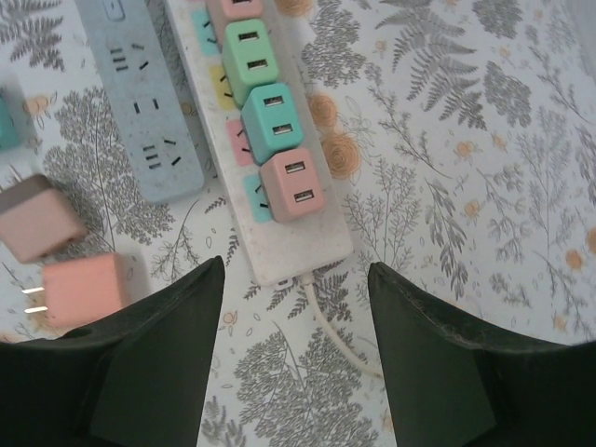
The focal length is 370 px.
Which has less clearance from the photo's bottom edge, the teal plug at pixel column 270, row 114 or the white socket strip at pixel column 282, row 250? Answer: The white socket strip.
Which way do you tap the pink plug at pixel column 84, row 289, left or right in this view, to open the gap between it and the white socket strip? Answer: Left.
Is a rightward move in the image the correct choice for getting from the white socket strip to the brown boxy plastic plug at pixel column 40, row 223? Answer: No.
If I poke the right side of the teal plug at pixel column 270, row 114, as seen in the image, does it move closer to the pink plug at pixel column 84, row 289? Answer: Yes.
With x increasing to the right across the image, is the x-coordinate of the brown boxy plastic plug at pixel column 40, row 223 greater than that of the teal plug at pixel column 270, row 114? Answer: No.
